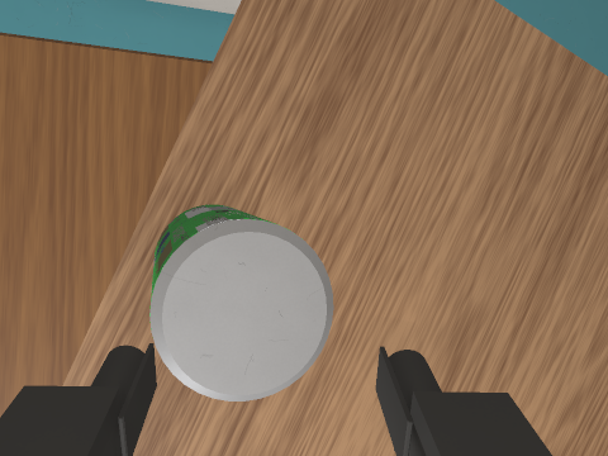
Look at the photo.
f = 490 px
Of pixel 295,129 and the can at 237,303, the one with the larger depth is pixel 295,129.
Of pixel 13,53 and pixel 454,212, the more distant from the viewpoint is pixel 454,212.
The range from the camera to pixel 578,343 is 366 mm.
